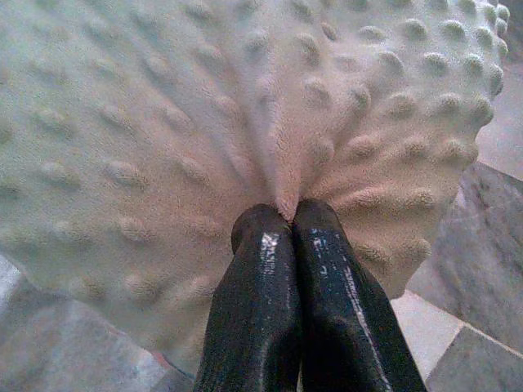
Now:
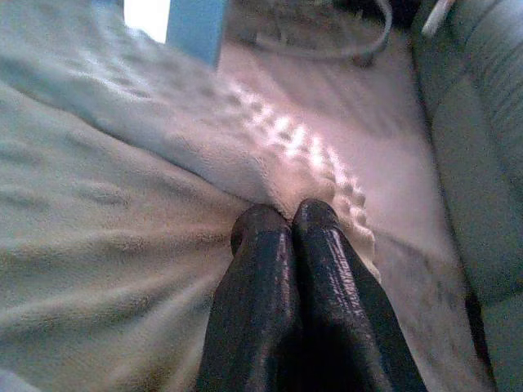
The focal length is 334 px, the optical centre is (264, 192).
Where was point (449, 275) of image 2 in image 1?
out of view
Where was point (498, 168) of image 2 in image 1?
out of view
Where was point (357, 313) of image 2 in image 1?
on the gripper
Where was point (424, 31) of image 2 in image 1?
out of view
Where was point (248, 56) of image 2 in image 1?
out of view
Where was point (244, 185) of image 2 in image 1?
moved
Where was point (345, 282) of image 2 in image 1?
on the gripper
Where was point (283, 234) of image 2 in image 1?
on the gripper
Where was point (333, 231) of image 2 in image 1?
on the gripper
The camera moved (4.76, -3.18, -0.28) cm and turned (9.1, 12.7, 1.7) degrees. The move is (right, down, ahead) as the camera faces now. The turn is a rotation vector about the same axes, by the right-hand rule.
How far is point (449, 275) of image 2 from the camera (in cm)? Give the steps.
Same point in image 1: out of view, so can't triangulate
Depth by eye ~ 67.8 cm
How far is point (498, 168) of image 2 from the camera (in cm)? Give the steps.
Same point in image 1: out of view, so can't triangulate
Depth by eye ~ 55.6 cm
